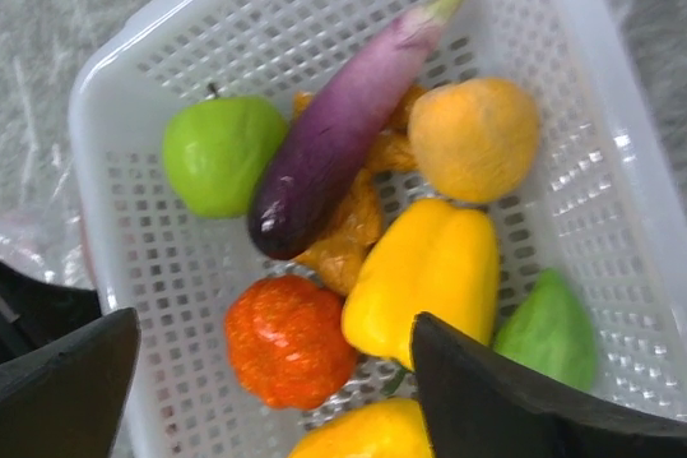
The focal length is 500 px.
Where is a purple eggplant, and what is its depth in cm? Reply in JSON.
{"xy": [311, 172], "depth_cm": 25.7}
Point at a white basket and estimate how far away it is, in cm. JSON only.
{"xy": [267, 26], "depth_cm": 27.7}
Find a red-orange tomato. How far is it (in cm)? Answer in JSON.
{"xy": [292, 357], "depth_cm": 27.2}
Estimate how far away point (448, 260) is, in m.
0.23
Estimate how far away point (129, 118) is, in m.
0.31
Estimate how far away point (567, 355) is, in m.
0.22
